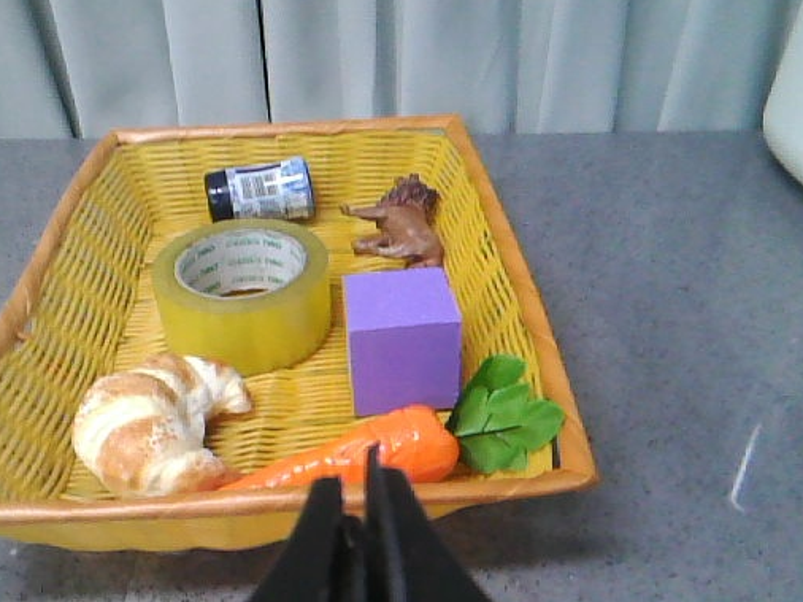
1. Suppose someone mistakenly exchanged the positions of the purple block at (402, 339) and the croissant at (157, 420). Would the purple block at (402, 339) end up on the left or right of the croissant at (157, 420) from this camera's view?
Left.
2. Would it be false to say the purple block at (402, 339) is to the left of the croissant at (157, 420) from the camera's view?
Yes.
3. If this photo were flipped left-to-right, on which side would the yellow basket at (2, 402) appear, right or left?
Right.
